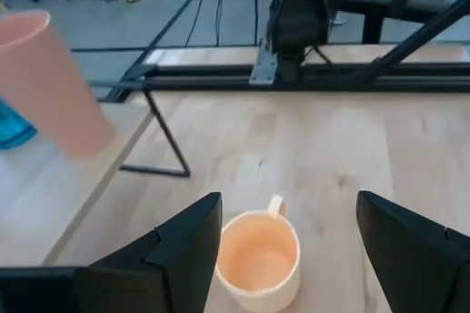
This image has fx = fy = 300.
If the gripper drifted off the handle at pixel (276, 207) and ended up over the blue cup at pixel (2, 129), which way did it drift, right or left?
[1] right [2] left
2
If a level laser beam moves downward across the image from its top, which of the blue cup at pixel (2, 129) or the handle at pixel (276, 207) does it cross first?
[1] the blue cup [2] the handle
1
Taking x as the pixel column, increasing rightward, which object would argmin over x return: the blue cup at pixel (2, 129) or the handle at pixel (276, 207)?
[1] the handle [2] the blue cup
2
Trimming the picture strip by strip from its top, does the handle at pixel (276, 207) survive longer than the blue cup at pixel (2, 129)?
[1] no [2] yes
2
